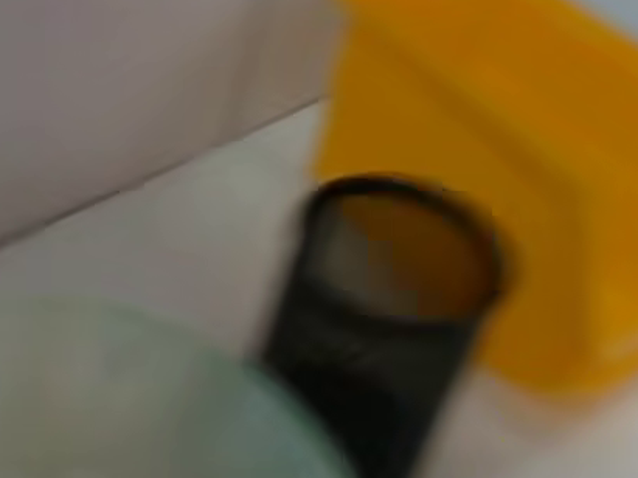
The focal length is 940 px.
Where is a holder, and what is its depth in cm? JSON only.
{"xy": [388, 318], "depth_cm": 30.3}
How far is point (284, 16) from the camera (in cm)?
54.4
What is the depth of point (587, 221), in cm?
39.4
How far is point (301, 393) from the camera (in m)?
0.33
